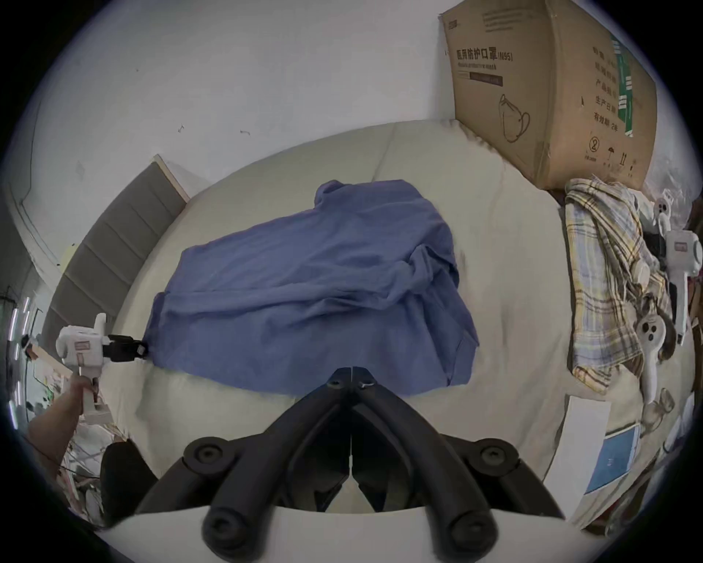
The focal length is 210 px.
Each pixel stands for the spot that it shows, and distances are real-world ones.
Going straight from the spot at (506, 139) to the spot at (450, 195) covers 12 inches.
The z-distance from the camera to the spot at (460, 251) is 10 inches.
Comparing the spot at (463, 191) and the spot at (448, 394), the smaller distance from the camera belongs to the spot at (448, 394).
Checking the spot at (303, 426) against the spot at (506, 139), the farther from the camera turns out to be the spot at (506, 139).
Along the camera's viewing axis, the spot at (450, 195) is 13 inches out.
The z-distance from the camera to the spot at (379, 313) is 9 inches.
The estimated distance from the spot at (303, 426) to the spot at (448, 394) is 6 inches.
